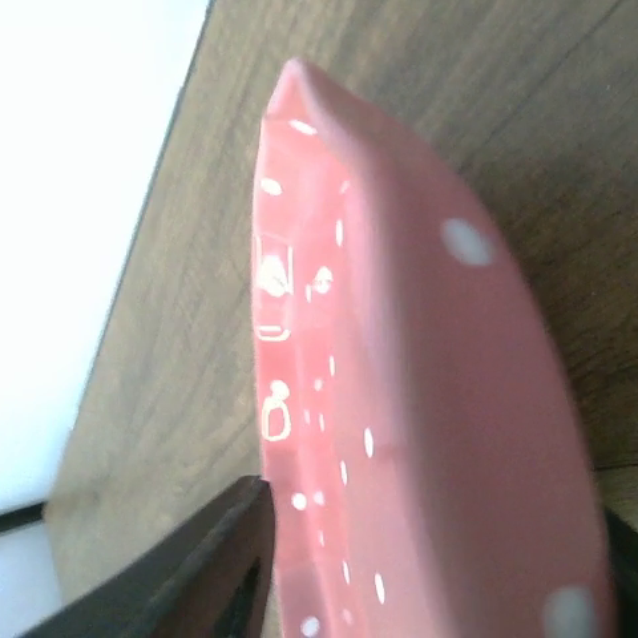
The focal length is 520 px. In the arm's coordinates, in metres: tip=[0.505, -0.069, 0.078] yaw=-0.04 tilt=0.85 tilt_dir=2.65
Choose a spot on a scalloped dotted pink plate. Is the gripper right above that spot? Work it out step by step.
Scalloped dotted pink plate: pixel (425, 459)
Going straight down, the gripper lands at: (567, 433)
Gap right in the image ≈ 0.024 m (measured in the arm's xy plane; from this camera angle, the point appears left of the landing spot)
Gap up in the image ≈ 0.021 m (measured in the arm's xy plane; from this camera angle, the point appears below the landing spot)
Image right, in the arm's axes = (cos(yaw), sin(yaw)) = (cos(-0.04), sin(-0.04)) = (0.999, -0.040)
Image up, in the arm's axes = (-sin(yaw), cos(yaw)) = (0.040, 0.999)
Move = gap right * image right + gap up * image up = 0.024 * (0.999, -0.040) + 0.021 * (0.040, 0.999) = (0.025, 0.020) m
Target = tip + move = (0.505, -0.069) + (0.025, 0.020) = (0.530, -0.049) m
Length of the move = sqrt(0.025^2 + 0.020^2) = 0.032 m
Lined up (within 0.02 m)? 0.032 >= 0.02, so no
